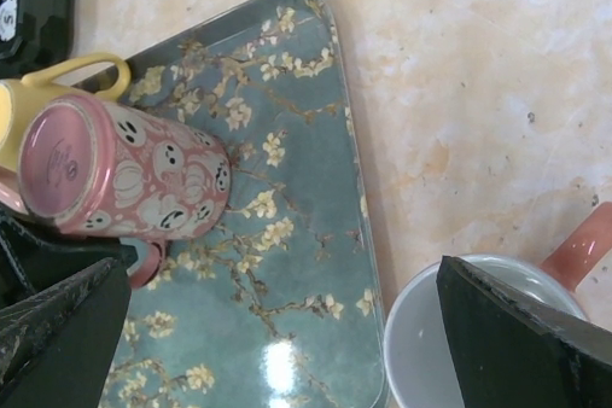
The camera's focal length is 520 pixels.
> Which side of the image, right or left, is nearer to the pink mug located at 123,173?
Left.
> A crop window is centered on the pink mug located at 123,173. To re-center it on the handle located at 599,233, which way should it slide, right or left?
Right.
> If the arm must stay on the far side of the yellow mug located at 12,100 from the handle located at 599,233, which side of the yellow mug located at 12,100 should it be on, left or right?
Left.
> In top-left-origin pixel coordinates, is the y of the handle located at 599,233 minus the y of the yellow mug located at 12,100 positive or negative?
Positive.
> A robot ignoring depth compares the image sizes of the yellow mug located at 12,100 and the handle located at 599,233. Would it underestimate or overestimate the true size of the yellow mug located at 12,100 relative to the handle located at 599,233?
Underestimate.
